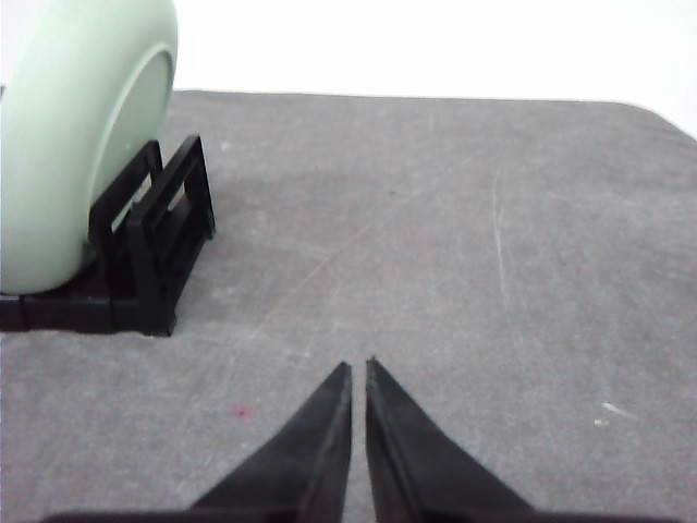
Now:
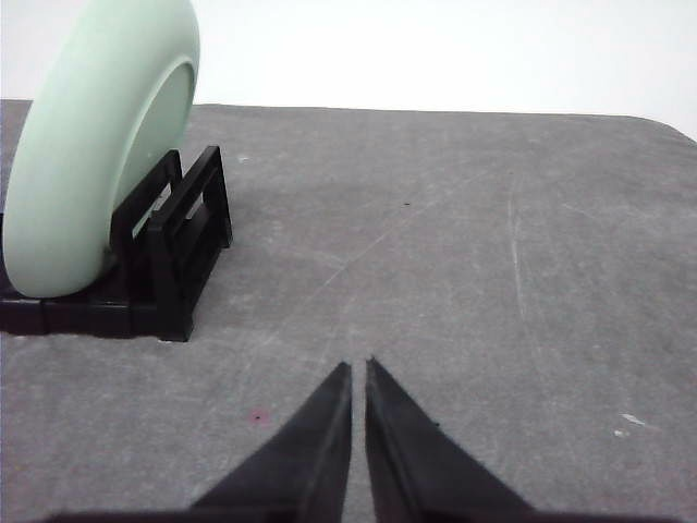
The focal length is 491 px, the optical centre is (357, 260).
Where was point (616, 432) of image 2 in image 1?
[596, 421]
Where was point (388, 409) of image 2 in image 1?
on the gripper
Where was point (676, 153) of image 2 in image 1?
[659, 139]
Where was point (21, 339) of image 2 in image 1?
[1, 336]
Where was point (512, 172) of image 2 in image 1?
[497, 160]
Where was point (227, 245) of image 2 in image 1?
[210, 237]
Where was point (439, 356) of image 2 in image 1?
[423, 348]
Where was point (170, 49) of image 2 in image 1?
[146, 39]
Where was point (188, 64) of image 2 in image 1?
[166, 53]
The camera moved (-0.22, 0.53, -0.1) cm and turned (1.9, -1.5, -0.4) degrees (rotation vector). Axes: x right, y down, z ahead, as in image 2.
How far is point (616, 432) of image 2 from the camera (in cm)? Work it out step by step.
In image 1: (596, 421)
Lens distortion: small
Without the rotation = (596, 421) rotated by (-1.9, 1.5, 0.4) degrees = (614, 443)
Shift in y = 443 - 432 = 11 px
Pixels from centre = 443 - 260 = 183 px
Depth = (focal length * move down - pixels from centre * move ahead) / shift = (491 * 0.53 - 183 * (-0.1)) / 11 = (260.23 - (-18.3)) / 11 = 278.53 / 11 = 25.3 cm
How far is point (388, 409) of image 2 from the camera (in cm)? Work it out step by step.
In image 1: it moves with the camera, so can't triangulate
Estimated depth ≈ 9.8 cm
